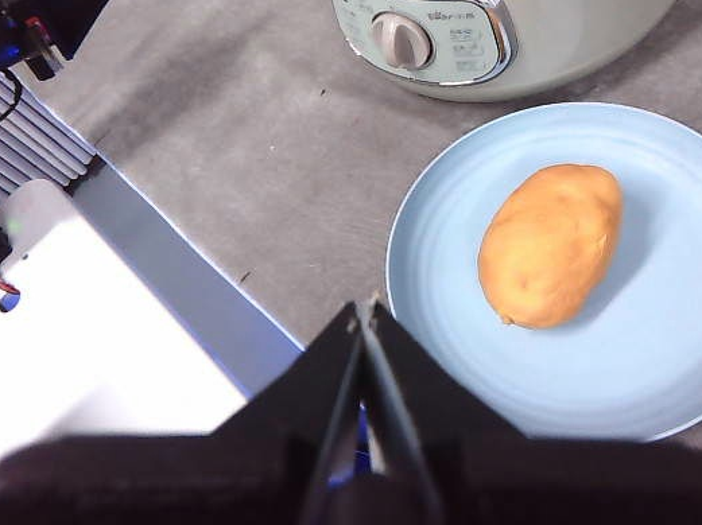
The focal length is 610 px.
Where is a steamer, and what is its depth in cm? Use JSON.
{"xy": [569, 7], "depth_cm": 33.0}
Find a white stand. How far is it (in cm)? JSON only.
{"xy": [58, 338], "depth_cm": 43.9}
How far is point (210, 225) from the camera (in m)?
0.446
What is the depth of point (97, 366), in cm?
41.7
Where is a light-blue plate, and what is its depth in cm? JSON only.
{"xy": [697, 338], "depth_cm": 30.3}
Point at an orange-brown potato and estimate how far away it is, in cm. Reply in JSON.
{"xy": [554, 244], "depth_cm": 29.4}
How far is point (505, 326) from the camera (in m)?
0.337
